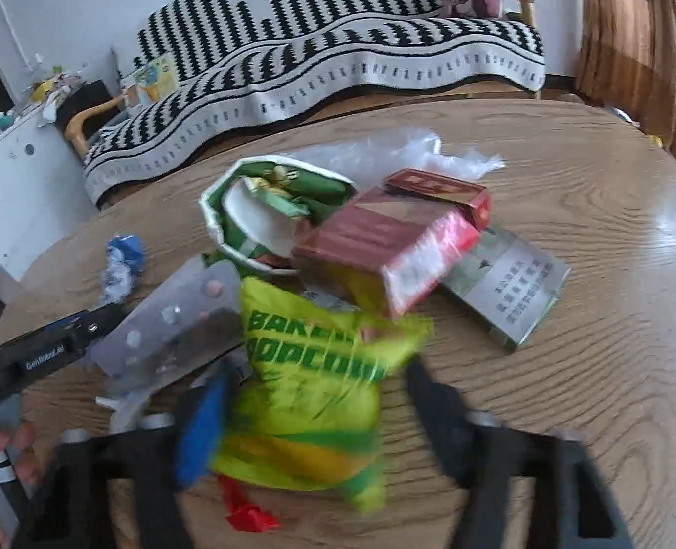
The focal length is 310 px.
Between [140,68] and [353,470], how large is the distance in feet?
5.22

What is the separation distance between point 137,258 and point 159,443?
0.21m

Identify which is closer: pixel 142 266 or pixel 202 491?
pixel 202 491

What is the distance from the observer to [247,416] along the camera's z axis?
9.3cm

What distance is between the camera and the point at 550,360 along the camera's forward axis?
0.377 feet

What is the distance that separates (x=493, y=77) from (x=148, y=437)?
3.342ft

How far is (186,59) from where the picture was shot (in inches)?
37.36

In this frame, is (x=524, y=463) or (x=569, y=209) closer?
(x=524, y=463)

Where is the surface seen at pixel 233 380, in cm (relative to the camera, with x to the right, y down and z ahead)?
(-3.6, 3.7, 9.6)

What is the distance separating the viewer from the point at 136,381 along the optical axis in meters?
0.14

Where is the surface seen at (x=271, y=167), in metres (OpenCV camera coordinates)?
(-0.036, -0.059, 0.156)

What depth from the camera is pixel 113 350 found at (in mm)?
135

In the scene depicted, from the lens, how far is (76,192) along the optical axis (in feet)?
3.67

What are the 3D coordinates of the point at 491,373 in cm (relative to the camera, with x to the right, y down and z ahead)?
(7.1, 4.5, 12.1)

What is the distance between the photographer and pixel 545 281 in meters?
0.13

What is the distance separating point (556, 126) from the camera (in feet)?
0.77

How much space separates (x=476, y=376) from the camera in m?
0.12

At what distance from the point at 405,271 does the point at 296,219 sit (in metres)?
0.08

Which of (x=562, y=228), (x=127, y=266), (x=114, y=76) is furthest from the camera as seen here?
(x=114, y=76)

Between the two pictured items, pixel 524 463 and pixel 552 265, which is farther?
pixel 552 265

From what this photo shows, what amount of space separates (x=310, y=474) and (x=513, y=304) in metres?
0.11

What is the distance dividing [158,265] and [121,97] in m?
1.39

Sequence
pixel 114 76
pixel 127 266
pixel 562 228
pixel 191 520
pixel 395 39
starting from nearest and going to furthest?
pixel 191 520 < pixel 562 228 < pixel 127 266 < pixel 395 39 < pixel 114 76
